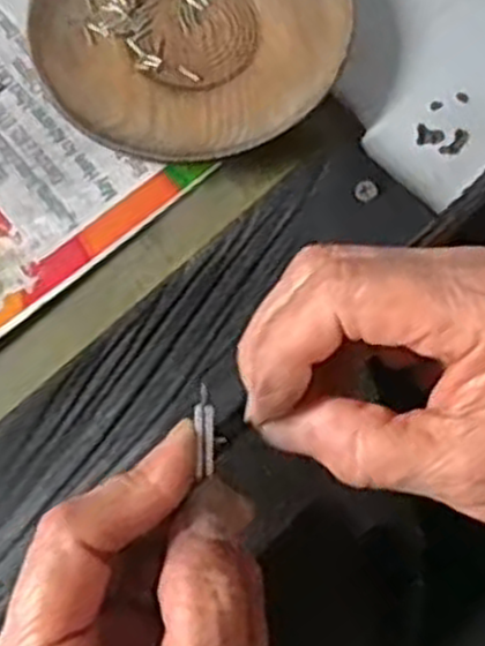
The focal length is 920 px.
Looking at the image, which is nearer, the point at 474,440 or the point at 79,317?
the point at 474,440

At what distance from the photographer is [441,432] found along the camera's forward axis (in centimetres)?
23.6

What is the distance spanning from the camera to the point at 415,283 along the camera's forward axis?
0.223 metres

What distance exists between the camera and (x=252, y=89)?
1.073ft

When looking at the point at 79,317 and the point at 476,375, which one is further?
the point at 79,317

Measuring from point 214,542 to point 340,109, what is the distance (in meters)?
0.171

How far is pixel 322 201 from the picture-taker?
312mm

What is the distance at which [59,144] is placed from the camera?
335 mm

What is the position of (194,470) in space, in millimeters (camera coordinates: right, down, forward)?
(-12, 38, 240)

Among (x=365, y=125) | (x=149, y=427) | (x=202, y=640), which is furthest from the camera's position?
(x=365, y=125)

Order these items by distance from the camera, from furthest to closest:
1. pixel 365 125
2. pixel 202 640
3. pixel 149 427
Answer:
1. pixel 365 125
2. pixel 149 427
3. pixel 202 640

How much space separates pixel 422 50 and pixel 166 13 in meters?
0.098

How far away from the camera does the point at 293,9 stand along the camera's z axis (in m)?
0.335

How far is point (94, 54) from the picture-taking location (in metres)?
0.337

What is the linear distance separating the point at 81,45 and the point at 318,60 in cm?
8.8

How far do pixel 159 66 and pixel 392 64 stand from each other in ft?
0.286

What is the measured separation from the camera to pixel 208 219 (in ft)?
1.058

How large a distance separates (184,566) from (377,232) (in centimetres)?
13.2

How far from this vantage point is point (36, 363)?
1.020ft

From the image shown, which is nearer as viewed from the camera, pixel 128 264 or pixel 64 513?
pixel 64 513

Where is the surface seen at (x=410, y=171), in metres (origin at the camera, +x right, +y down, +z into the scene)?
(0.061, -0.055, 0.325)

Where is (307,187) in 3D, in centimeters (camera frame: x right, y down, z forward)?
(2.3, -4.7, 31.5)

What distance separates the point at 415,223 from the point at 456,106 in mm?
56
